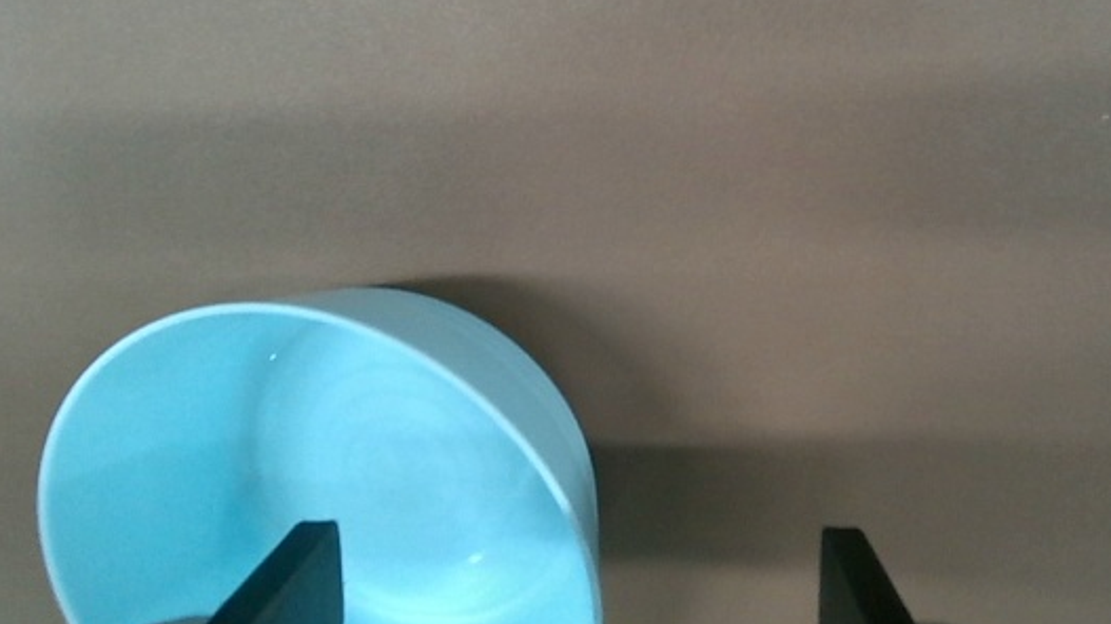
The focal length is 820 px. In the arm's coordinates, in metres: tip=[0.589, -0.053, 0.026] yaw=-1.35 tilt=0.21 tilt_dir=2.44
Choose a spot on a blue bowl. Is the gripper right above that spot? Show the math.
Blue bowl: pixel (376, 412)
Spot straight below the gripper: (606, 496)
Gap right in the image ≈ -0.059 m
Gap up in the image ≈ 0.011 m
Image right, in the arm's axes = (cos(yaw), sin(yaw)) = (cos(-1.35), sin(-1.35)) = (0.219, -0.976)
Image up, in the arm's axes = (-sin(yaw), cos(yaw)) = (0.976, 0.219)
Move = gap right × image right + gap up × image up = -0.059 × (0.219, -0.976) + 0.011 × (0.976, 0.219) = (-0.002, 0.060) m
New position = tip + move = (0.589, -0.053) + (-0.002, 0.060) = (0.587, 0.007) m
Distance to move = √((-0.002)² + 0.060²) = 0.060 m
Lined up (within 0.02 m)? 0.060 ≥ 0.02, so no
